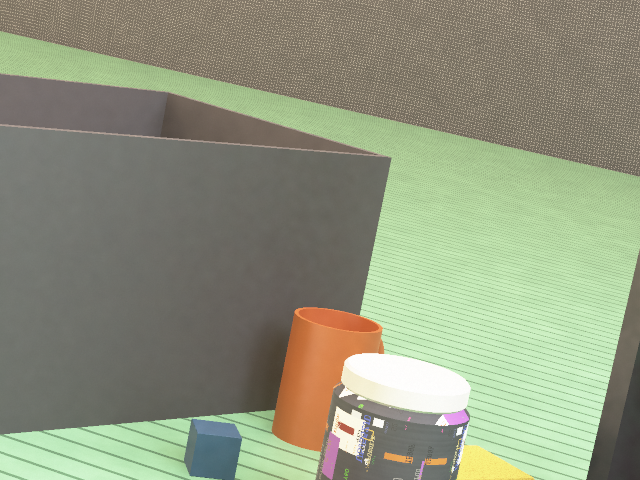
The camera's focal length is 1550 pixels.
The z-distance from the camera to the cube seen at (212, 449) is 109 centimetres.
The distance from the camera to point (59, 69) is 400 centimetres.
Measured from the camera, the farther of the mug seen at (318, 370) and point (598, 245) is point (598, 245).
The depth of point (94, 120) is 145 centimetres.
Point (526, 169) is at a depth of 379 centimetres.
